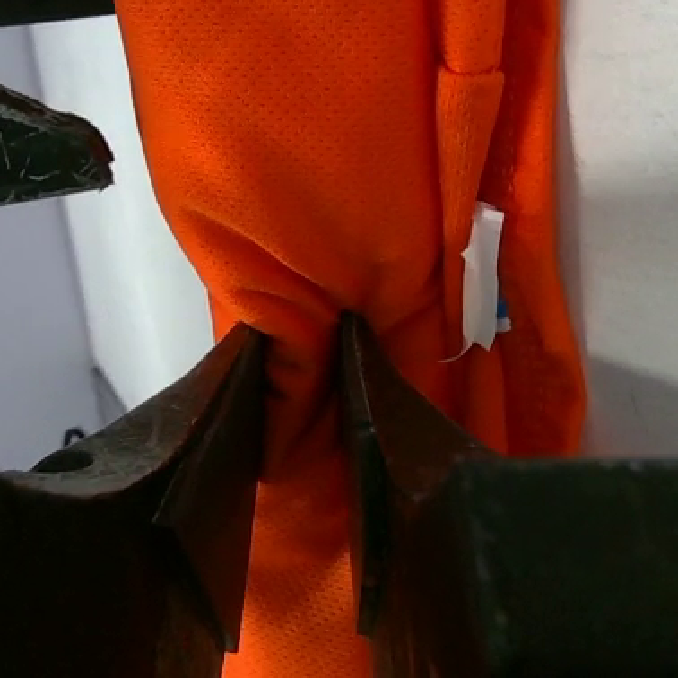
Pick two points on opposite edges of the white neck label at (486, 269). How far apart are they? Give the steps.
Actual size ≈ 2.7 cm
Edge pixels: (485, 349), (488, 205)
Size in pixels = √((488 − 485)² + (349 − 205)²) = 144 px
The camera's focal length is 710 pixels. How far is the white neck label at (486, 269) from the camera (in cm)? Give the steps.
Depth = focal length × actual size ÷ size in pixels = 710 × 2.7 ÷ 144 = 13.3 cm
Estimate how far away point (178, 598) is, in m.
0.074
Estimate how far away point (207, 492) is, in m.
0.086
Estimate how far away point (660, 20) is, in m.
0.095
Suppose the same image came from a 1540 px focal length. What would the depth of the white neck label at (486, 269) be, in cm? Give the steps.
Depth = focal length × actual size ÷ size in pixels = 1540 × 2.7 ÷ 144 = 28.9 cm
